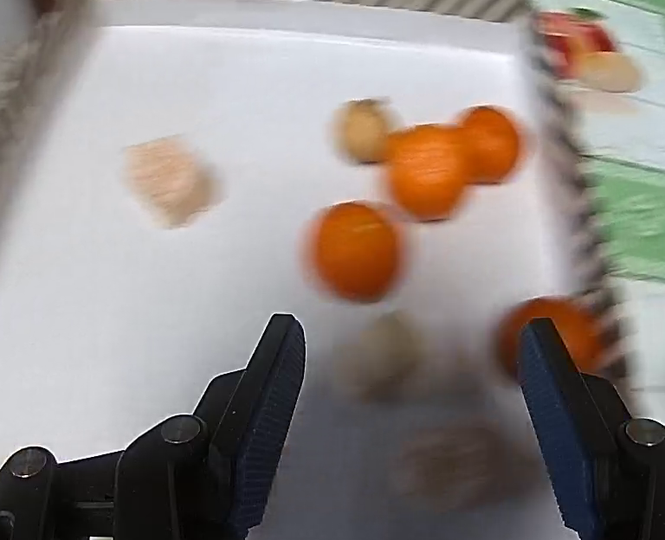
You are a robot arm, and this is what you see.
Between the surface at (429,534) and the surface at (47,86), the one closer to the camera is the surface at (429,534).
The estimated depth of the surface at (490,425) from the camera is 16 centimeters.
In this photo, of the surface at (556,235) and the surface at (343,38), the more distant one is the surface at (343,38).
Between the surface at (236,306) and the surface at (309,138), the lens is nearest to the surface at (236,306).
